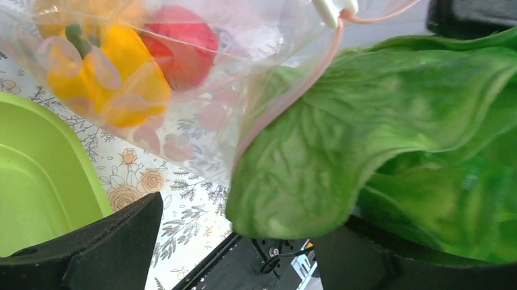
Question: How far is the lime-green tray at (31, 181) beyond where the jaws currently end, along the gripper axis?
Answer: Estimated 7.6 cm.

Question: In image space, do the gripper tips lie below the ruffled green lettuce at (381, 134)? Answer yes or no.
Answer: Yes.

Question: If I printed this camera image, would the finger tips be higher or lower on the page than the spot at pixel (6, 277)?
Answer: The finger tips are higher in the camera image.

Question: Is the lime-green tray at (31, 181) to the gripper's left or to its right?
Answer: Left.

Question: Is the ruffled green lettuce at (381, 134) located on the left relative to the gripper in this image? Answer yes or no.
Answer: no

